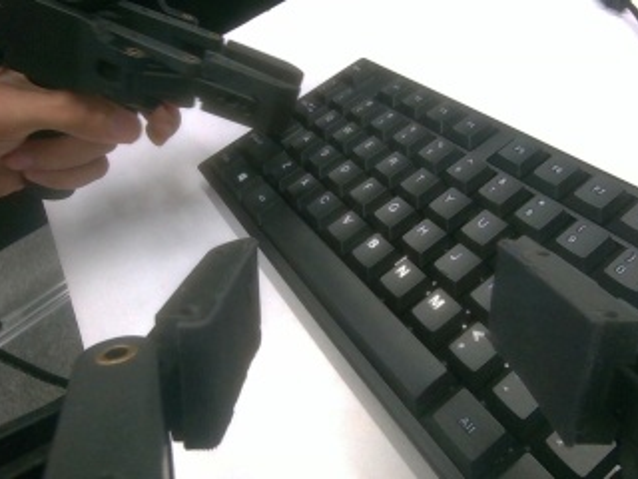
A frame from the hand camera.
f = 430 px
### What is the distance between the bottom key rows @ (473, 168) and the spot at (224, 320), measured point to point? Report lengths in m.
0.148 m

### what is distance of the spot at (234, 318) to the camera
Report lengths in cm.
7.9 cm

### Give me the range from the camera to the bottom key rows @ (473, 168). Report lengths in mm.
188 mm

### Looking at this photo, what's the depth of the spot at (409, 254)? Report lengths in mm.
174 mm

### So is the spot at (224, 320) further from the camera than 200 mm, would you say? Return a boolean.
false

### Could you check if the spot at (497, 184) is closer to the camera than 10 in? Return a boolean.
true

